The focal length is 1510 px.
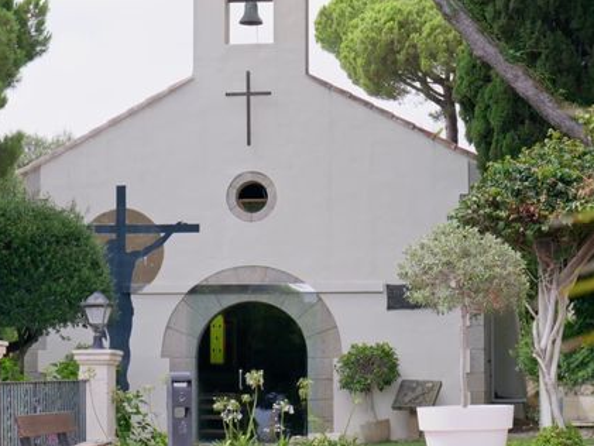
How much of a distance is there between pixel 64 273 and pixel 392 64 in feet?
54.6

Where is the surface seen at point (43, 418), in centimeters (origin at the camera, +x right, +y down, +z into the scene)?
(-251, 193, 1489)

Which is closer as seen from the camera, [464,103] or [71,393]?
[71,393]

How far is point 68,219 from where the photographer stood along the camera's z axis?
76.2ft

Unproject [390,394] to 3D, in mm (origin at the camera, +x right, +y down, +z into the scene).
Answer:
(1463, 2697, 23859)

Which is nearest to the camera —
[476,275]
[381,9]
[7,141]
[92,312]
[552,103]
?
[476,275]

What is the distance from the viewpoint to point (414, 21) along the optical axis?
36.9 metres

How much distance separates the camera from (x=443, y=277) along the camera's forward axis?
1494 centimetres

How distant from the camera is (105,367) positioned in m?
18.3

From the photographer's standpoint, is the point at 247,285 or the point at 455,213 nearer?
the point at 455,213

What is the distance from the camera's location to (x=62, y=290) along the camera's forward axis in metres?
22.5

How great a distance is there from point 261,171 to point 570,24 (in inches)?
216

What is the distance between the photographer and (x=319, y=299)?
24.4 m

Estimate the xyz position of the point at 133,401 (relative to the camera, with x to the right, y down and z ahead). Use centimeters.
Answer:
(-212, 231, 1949)

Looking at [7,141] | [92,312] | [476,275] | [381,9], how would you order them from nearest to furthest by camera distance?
[476,275], [92,312], [7,141], [381,9]

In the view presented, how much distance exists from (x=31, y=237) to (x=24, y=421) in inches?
348

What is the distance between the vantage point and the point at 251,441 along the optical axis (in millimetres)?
17595

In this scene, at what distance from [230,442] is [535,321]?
147 inches

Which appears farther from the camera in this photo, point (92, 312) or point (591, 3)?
point (591, 3)

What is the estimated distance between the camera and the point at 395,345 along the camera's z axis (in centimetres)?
2420

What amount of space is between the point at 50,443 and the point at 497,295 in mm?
5332

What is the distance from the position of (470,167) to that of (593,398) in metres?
4.37

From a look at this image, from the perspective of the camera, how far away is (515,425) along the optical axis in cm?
2450
